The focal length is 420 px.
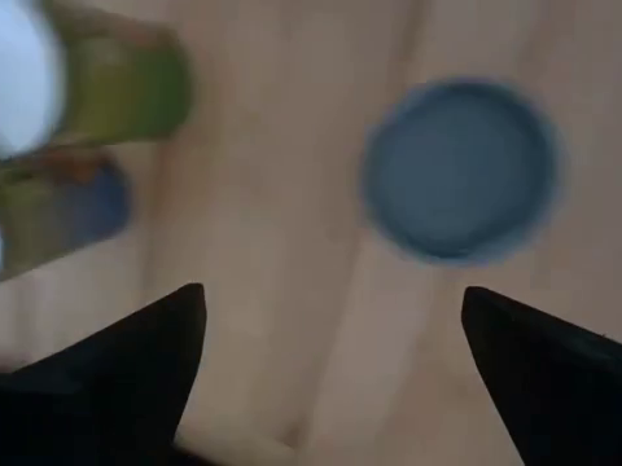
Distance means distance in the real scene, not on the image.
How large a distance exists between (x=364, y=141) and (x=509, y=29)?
84 millimetres

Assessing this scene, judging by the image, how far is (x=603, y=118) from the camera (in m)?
0.197

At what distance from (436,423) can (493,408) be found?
0.036 m

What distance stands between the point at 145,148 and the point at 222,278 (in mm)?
95

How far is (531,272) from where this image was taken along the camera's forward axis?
224mm

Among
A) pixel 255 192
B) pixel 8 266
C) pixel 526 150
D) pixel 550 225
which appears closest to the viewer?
pixel 526 150

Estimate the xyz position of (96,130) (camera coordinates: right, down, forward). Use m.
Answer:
(-0.094, -0.045, 0.182)

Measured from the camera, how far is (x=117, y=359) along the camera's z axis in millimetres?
65

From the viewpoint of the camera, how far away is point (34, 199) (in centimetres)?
20.0

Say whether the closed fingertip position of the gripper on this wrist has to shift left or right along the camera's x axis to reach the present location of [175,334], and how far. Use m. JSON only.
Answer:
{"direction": "left", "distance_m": 0.036}

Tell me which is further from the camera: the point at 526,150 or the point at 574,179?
the point at 574,179

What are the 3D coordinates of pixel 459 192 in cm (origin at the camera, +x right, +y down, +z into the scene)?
(5.1, -1.4, 14.7)

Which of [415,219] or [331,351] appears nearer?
[415,219]

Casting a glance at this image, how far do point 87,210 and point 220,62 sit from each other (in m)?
0.112

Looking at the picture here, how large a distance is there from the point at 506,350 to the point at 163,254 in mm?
233

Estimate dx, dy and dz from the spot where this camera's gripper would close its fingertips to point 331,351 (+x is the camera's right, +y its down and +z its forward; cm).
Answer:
(0.4, 5.5, 15.7)

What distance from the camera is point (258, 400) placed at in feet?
0.953

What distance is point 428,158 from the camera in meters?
0.147

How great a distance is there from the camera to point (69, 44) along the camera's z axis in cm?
15.1

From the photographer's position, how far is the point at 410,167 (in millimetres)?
149

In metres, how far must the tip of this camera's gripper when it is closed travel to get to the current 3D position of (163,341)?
0.047

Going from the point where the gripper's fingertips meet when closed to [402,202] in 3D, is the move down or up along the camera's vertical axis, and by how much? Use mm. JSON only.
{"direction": "up", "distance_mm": 31}

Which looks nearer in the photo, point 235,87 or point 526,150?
point 526,150

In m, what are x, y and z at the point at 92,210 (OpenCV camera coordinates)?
(-0.125, -0.013, 0.237)

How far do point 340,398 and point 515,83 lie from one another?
20.9 centimetres

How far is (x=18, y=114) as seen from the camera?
0.518 ft

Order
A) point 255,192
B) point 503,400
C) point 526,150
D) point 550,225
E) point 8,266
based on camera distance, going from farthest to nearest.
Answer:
1. point 255,192
2. point 550,225
3. point 8,266
4. point 526,150
5. point 503,400
